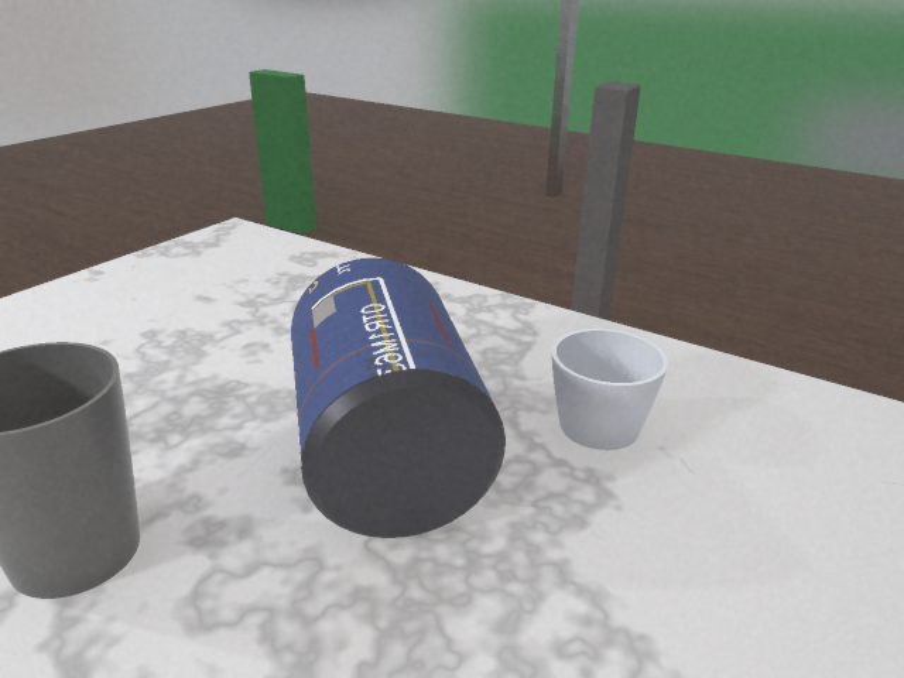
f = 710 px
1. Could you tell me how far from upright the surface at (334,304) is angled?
60°
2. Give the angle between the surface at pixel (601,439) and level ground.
77°
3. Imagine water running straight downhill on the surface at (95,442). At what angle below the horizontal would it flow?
86°
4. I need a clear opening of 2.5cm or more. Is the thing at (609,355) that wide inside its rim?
Yes
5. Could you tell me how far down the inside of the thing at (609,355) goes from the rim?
3.7cm
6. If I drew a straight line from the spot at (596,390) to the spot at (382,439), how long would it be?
10.4cm
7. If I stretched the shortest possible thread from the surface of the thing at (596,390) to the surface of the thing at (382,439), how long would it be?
3.9cm
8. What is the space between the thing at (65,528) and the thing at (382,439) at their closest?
5.8cm
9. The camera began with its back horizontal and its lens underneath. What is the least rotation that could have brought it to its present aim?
62°
